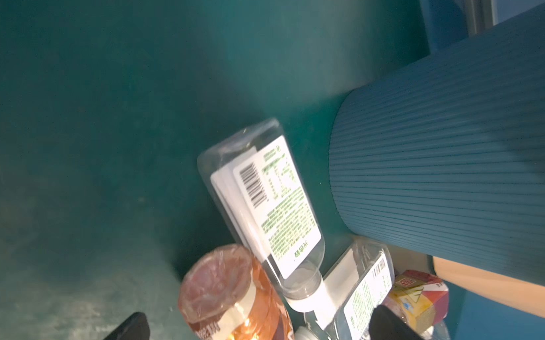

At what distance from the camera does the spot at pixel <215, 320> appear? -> 0.118 m
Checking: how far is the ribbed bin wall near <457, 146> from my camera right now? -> 0.177 m
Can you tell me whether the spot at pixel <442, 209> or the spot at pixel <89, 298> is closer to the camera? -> the spot at pixel <89, 298>
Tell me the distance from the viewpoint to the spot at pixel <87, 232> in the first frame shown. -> 0.124 m
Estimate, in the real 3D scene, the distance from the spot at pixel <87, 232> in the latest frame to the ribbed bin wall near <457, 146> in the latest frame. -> 0.258 m
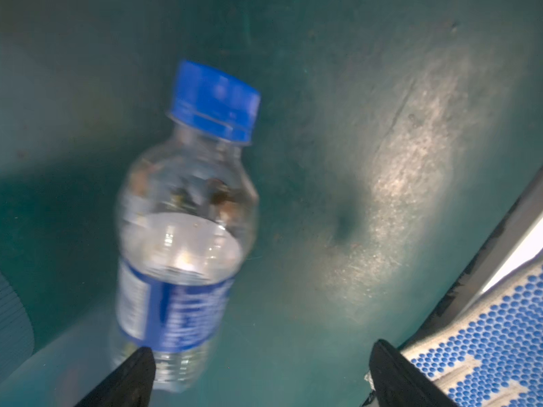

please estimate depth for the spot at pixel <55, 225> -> 0.163 m
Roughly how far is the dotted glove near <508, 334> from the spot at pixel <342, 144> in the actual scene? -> 0.133 m
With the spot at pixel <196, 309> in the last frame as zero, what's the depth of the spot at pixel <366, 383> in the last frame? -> 0.054 m
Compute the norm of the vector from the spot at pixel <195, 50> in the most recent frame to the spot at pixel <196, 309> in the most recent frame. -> 0.117 m
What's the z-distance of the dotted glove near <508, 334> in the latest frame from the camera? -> 0.127 m
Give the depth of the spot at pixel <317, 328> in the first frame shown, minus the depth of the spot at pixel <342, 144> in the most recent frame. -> 0.115 m
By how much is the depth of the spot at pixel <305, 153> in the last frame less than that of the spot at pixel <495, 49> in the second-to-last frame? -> 0.065 m
